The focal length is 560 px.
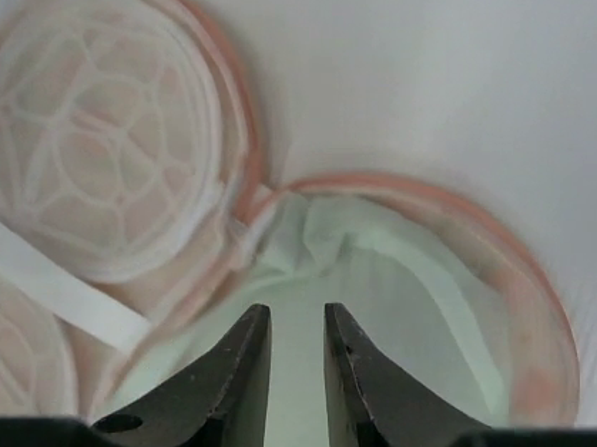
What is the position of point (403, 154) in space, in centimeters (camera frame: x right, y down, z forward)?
(5.3, -3.4, 28.0)

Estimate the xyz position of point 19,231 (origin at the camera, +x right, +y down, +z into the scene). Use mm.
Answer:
(-152, 4, 306)

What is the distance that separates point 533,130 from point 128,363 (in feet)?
0.774

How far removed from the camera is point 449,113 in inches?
10.85

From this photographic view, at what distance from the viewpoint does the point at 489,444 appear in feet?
0.109

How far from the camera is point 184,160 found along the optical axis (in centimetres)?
29.3

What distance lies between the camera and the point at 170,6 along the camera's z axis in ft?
1.014

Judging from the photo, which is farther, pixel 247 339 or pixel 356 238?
pixel 356 238

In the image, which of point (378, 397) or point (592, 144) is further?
point (592, 144)

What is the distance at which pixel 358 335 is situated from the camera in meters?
0.118

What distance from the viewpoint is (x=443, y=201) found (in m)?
0.274

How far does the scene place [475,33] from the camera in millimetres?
274

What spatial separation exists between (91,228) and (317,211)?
12.4 centimetres

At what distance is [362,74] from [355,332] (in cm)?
19.5

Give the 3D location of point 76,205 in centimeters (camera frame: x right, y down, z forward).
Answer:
(-12.3, -1.0, 31.1)

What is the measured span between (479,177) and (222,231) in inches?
5.11

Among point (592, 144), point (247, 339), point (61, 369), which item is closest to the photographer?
point (247, 339)

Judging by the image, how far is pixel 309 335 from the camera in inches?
10.95

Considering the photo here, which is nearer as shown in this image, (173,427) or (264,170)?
(173,427)

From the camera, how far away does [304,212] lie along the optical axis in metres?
0.282

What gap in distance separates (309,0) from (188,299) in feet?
0.549

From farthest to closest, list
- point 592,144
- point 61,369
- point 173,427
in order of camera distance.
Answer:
point 61,369, point 592,144, point 173,427
